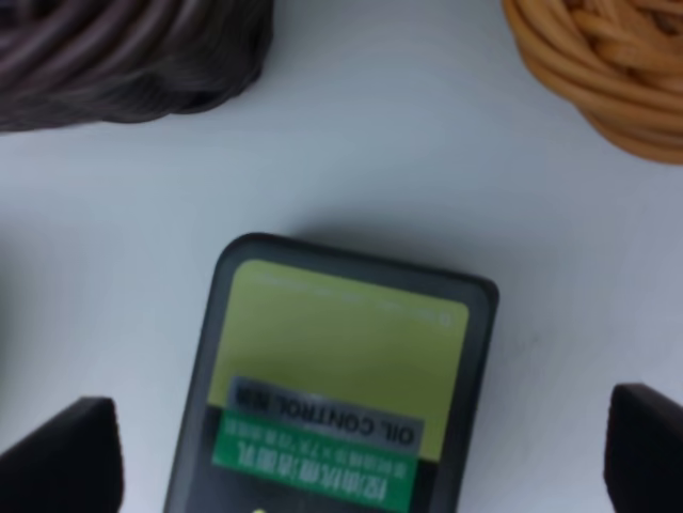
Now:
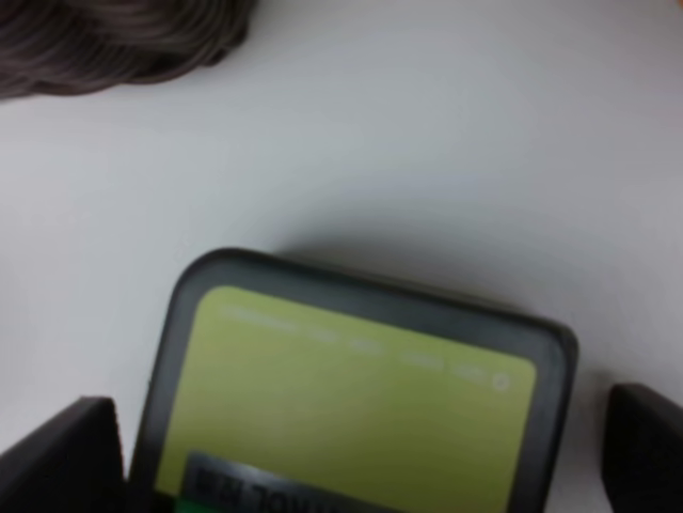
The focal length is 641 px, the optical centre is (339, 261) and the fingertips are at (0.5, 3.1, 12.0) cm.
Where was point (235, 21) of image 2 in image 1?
[255, 64]
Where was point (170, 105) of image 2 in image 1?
[208, 127]
